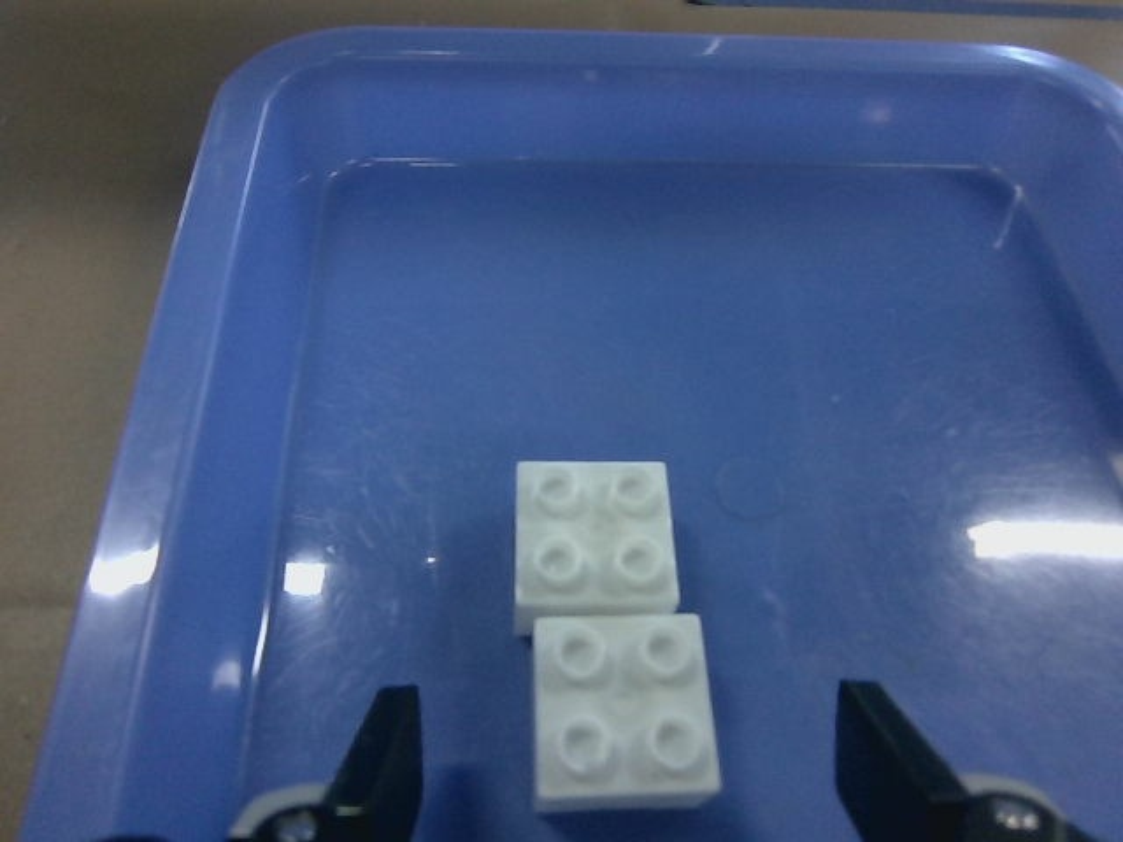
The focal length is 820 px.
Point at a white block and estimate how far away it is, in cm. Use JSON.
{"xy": [622, 685], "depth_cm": 15.2}
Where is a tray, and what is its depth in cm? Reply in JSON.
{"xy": [809, 272], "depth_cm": 23.3}
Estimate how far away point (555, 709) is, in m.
0.15
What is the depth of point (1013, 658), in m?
0.18
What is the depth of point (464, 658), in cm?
16.9
